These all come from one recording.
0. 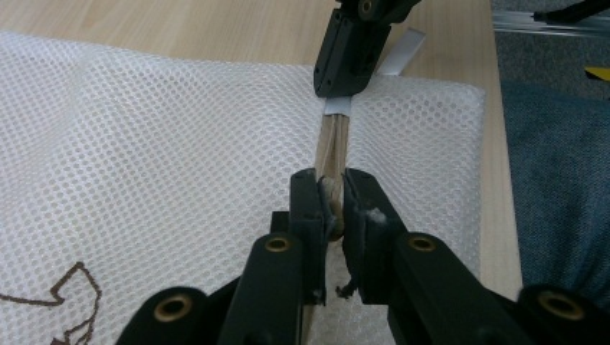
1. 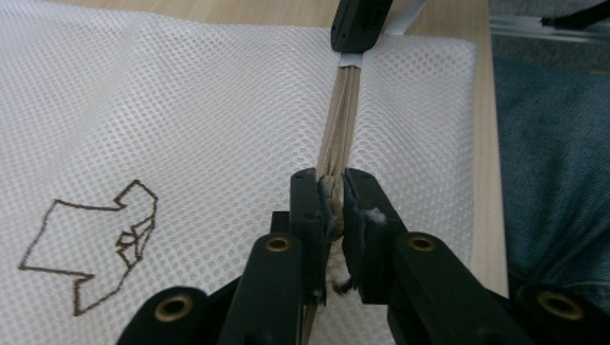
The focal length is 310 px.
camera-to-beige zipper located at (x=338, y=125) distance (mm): 168
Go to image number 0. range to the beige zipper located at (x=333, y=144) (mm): 151
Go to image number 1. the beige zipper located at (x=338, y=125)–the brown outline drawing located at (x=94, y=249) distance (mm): 136
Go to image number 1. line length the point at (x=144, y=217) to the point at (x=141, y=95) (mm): 80
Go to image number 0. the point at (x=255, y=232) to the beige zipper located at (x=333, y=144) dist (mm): 55
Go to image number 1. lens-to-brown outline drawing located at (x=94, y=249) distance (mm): 149
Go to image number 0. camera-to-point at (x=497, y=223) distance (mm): 136
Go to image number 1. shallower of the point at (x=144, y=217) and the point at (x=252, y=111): point at (x=144, y=217)
